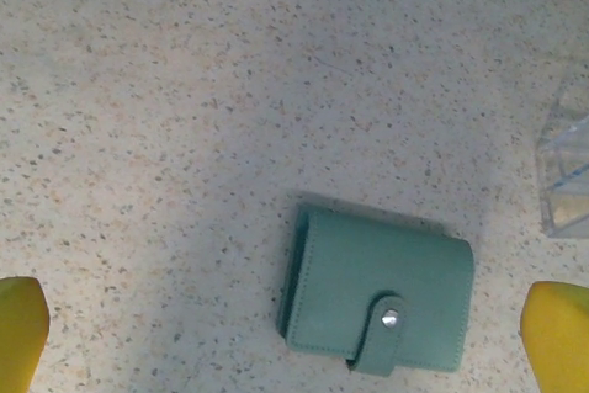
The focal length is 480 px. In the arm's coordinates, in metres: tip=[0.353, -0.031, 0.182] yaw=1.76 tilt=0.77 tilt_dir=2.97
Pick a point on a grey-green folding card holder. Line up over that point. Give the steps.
Grey-green folding card holder: pixel (376, 297)
Spot straight below the gripper: (180, 269)
Error right in the picture ≈ 0.101 m
Error up in the picture ≈ -0.014 m
Picture right, in the arm's axes = (cos(yaw), sin(yaw)) = (cos(1.76), sin(1.76)) = (-0.188, 0.982)
Picture up, in the arm's axes = (-sin(yaw), cos(yaw)) = (-0.982, -0.188)
Move = error right × picture right + error up × picture up = 0.101 × (-0.188, 0.982) + (-0.014) × (-0.982, -0.188) = (-0.005, 0.102) m
Target = tip + move = (0.353, -0.031) + (-0.005, 0.102) = (0.348, 0.071) m
Distance to move = √((-0.005)² + 0.102²) = 0.102 m
Already lined up (within 0.02 m)? 0.102 ≥ 0.02, so no
